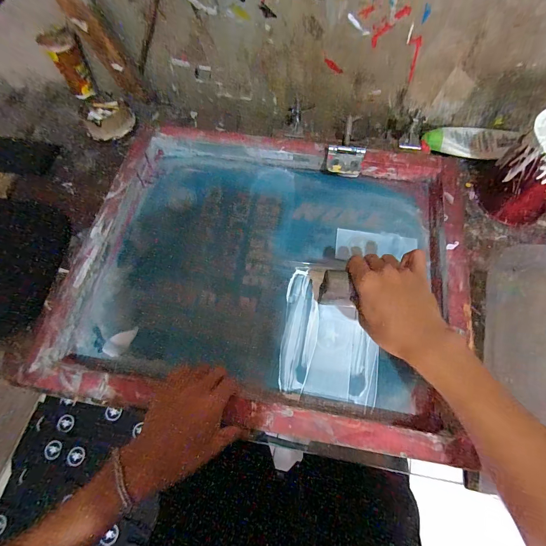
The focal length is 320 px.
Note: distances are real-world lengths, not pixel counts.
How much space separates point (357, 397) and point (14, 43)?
100.8cm

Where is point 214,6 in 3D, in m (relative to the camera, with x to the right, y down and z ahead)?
(-0.093, -0.423, 0.502)

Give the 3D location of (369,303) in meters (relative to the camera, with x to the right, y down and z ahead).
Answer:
(0.100, 0.032, 0.330)

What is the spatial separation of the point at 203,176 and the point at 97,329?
1.004 ft

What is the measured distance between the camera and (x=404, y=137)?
54.4 centimetres

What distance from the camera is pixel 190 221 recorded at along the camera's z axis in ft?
1.729

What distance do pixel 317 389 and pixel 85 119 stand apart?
0.626 m

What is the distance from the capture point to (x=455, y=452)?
353 millimetres

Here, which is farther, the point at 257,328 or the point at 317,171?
the point at 317,171

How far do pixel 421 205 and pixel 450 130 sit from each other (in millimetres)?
166

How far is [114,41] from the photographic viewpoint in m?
0.570

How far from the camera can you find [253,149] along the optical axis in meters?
0.555

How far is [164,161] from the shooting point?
57.9cm

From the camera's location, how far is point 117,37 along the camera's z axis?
1.869ft

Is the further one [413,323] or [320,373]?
[320,373]

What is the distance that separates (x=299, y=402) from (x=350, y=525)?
0.632 ft

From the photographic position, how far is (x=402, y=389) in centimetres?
41.2

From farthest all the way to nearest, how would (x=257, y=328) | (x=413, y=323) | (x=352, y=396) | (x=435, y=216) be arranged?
(x=435, y=216), (x=257, y=328), (x=352, y=396), (x=413, y=323)

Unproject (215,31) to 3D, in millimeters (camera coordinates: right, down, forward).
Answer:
(-97, -411, 538)

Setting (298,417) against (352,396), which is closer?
(298,417)

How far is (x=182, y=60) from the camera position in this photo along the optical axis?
593mm

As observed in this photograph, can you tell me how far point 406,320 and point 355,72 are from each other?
45.8 cm

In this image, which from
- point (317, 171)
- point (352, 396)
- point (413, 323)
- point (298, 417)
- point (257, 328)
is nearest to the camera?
point (413, 323)
